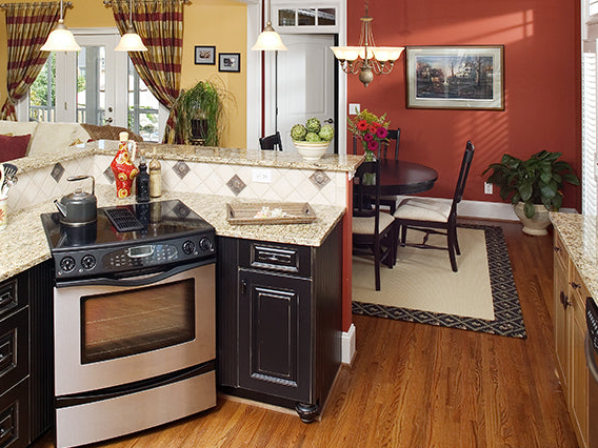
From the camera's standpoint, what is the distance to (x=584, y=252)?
2522 mm

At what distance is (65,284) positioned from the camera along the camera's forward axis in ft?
7.57

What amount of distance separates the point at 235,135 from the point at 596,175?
4.15 m

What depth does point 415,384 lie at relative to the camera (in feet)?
10.5

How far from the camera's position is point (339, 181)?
321 cm

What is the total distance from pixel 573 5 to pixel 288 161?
4.57 meters

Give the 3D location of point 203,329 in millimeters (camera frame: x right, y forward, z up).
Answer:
(-421, 2680, -467)

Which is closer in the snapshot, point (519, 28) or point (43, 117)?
point (519, 28)

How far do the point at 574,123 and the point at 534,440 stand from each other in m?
4.74

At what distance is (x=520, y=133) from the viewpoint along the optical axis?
266 inches

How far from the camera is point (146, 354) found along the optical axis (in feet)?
8.28

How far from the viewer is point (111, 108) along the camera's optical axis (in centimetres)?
819

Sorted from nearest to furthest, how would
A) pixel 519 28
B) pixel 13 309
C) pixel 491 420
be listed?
pixel 13 309
pixel 491 420
pixel 519 28

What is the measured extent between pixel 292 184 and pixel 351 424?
1259mm

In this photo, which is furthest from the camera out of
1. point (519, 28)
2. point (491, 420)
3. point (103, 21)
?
point (103, 21)

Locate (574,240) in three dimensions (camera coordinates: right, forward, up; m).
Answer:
(1.18, 2.72, -0.07)

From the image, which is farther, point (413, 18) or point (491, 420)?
point (413, 18)

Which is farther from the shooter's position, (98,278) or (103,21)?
(103,21)

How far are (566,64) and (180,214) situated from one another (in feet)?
16.9

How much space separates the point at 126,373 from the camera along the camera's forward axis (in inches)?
98.1

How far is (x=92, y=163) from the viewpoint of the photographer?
11.9ft

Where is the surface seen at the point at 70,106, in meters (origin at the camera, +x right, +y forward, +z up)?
(-3.23, 8.40, 1.66)

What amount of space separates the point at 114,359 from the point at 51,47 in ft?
5.62
